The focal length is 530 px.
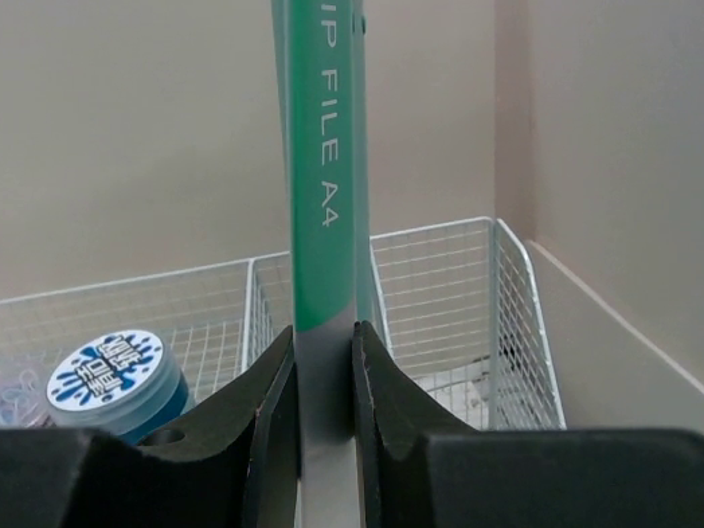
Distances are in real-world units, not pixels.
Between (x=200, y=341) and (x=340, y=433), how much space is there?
361 millimetres

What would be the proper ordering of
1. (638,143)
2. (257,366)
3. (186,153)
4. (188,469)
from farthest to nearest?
(186,153)
(638,143)
(257,366)
(188,469)

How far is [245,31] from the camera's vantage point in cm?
41.3

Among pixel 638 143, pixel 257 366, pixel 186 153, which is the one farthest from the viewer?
pixel 186 153

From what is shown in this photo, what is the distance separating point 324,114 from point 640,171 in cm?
32.7

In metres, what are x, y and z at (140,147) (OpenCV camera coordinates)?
(-0.174, -0.096, 0.435)

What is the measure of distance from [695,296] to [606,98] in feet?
0.49

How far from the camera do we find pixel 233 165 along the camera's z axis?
0.46 m

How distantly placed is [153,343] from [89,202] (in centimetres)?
23.2

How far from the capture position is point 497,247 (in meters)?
0.40

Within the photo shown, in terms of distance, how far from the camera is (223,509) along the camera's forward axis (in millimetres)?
57

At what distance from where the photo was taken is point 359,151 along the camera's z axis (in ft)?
0.40

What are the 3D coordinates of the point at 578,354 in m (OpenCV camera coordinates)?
(0.216, 0.086, 0.505)

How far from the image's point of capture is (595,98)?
390 mm

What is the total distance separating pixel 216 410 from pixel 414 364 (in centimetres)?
50.1

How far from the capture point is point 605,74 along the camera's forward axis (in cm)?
37.3

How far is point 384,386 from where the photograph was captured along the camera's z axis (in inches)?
3.80

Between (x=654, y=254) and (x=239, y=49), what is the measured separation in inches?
13.56

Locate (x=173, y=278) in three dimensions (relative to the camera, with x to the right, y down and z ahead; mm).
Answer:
(-139, 11, 412)

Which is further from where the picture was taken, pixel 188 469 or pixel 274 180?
pixel 274 180

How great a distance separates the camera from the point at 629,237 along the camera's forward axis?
39.2 centimetres

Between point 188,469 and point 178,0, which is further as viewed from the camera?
point 178,0

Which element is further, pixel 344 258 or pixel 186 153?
pixel 186 153
